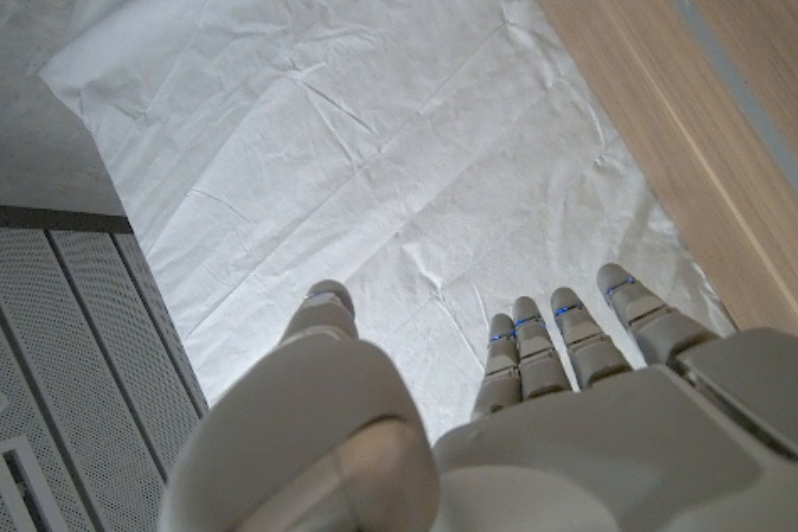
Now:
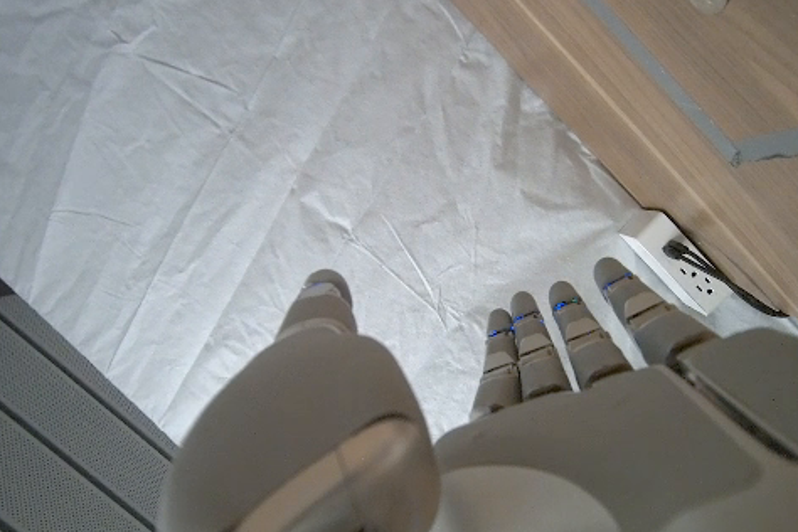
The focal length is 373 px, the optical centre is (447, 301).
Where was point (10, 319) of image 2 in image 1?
[124, 251]
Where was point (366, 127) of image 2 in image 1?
[483, 198]
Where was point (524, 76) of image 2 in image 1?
[659, 195]
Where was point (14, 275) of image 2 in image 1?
[143, 231]
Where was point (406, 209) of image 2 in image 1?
[500, 287]
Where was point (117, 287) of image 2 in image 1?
[218, 269]
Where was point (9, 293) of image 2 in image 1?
[130, 234]
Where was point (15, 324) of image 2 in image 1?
[127, 260]
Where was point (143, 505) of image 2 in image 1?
[169, 461]
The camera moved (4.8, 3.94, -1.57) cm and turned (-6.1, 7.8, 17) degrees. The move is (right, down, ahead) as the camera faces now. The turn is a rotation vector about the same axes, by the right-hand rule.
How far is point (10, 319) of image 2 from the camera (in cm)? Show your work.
In image 1: (124, 251)
Lens distortion: small
Corrected for the turn = (124, 251) rotated by (6.1, -7.8, -17) degrees = (13, 321)
Disparity in x = 13 - 10 = 3 px, too small to triangulate
Estimated depth ≈ 131.1 cm
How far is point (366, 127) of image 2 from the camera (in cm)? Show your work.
In image 1: (483, 198)
Lens distortion: small, but non-square pixels can throw off triangulation
Estimated depth ≈ 53.8 cm
